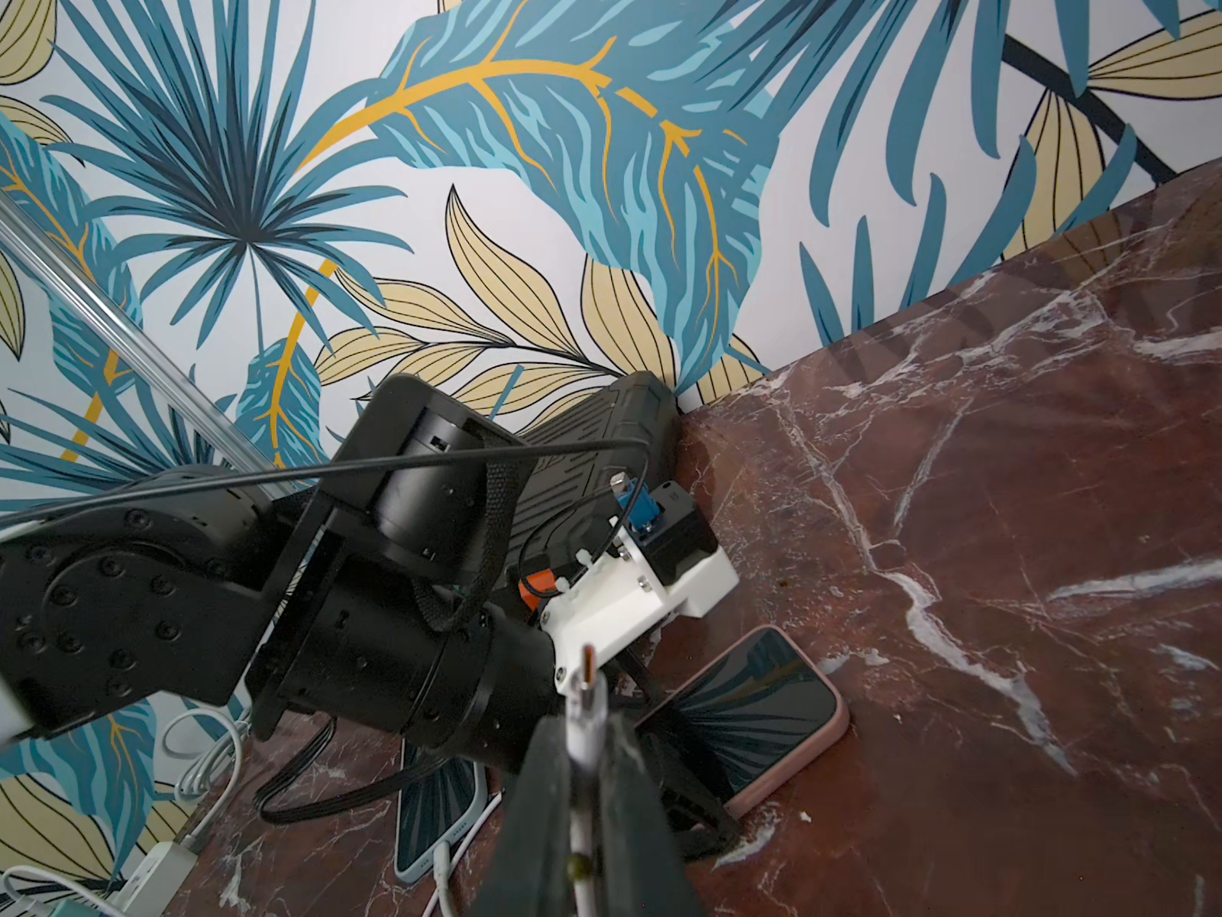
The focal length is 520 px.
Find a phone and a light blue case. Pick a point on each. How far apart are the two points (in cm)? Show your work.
Phone: at (755, 700), depth ≈ 27.4 cm
Light blue case: at (434, 800), depth ≈ 37.1 cm
Difference across the image ≈ 22.7 cm
Depth difference = 37.1 - 27.4 = 9.7 cm
Straight-line distance = sqrt(difference across the image^2 + depth difference^2) = sqrt(22.7^2 + 9.7^2) = 24.7 cm
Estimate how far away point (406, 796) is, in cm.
39.2
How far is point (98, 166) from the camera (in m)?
0.663
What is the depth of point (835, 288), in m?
0.513
